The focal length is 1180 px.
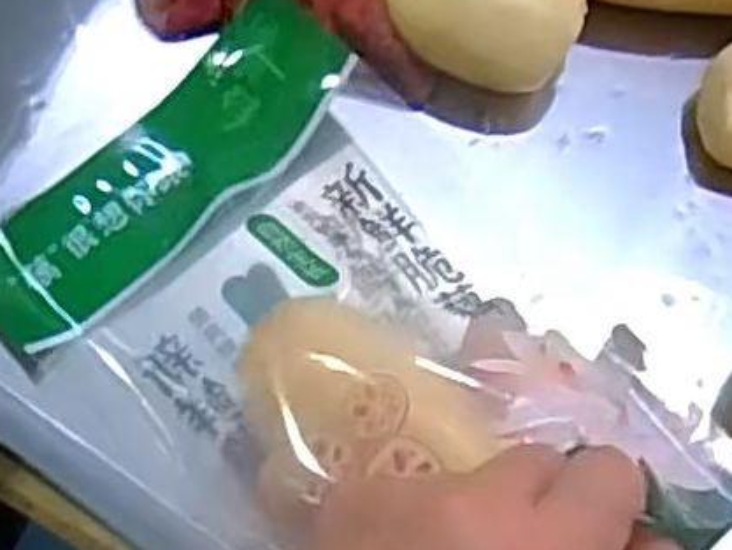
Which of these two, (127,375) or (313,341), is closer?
(313,341)

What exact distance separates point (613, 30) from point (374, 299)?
0.183 metres

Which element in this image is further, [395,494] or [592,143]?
[592,143]

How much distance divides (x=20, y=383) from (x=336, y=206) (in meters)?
0.151

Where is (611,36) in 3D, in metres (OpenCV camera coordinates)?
(0.112, -0.110, 0.545)

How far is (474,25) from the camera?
50.6cm

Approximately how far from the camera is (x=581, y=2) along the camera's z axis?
1.668ft

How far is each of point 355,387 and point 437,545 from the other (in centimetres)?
11.9

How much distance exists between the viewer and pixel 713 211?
544 millimetres

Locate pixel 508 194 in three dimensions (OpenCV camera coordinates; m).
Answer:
(0.063, -0.036, 0.533)

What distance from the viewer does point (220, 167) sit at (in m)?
0.523

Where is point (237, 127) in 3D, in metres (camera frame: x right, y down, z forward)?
(-0.058, -0.066, 0.527)

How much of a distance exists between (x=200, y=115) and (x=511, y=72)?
5.51 inches

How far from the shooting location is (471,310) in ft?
1.528

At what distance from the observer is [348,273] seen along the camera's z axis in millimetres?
473

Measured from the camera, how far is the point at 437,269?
0.481 metres

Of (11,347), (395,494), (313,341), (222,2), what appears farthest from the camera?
(222,2)

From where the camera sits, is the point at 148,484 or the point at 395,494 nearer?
the point at 395,494

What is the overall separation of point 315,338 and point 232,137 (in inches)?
4.87

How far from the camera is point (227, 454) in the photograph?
0.485 meters

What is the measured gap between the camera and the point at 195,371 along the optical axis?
1.634 ft

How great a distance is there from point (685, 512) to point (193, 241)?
228 millimetres

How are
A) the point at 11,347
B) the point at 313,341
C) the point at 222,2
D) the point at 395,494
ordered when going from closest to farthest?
the point at 395,494 → the point at 313,341 → the point at 11,347 → the point at 222,2
